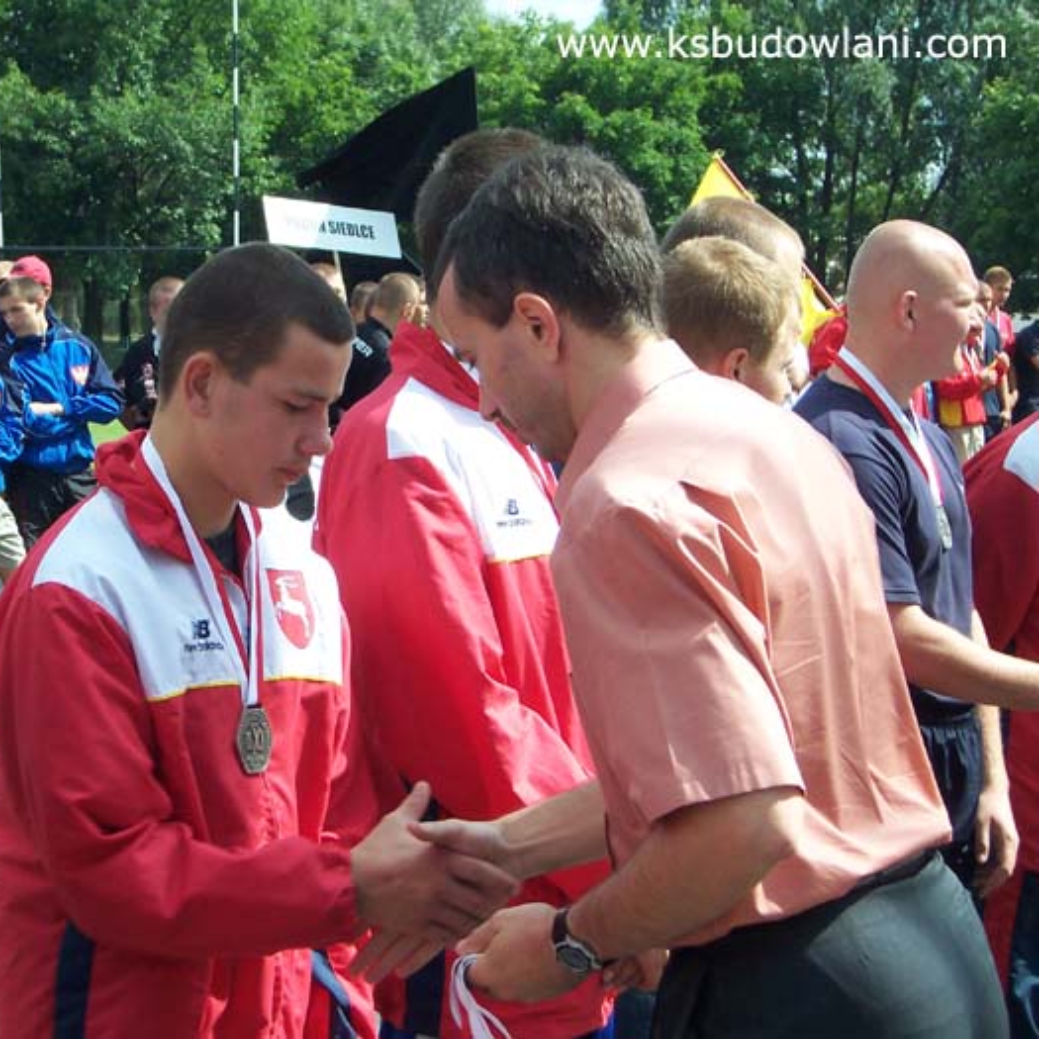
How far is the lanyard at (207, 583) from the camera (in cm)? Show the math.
Opposite edges: (147, 434), (257, 706)
Actual size ≈ 28.0 cm
Apparent size = √((257 − 147)² + (706 − 434)²) = 293 px
Focal length ≈ 3560 px
Depth = focal length × actual size ÷ apparent size = 3560 × 28.0 ÷ 293 = 340.2 cm
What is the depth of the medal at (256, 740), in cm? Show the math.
Opposite edges: (254, 704), (254, 776)
Actual size ≈ 6.7 cm
Apparent size = 776 − 704 = 72 px
Depth = focal length × actual size ÷ apparent size = 3560 × 6.7 ÷ 72 = 331.3 cm
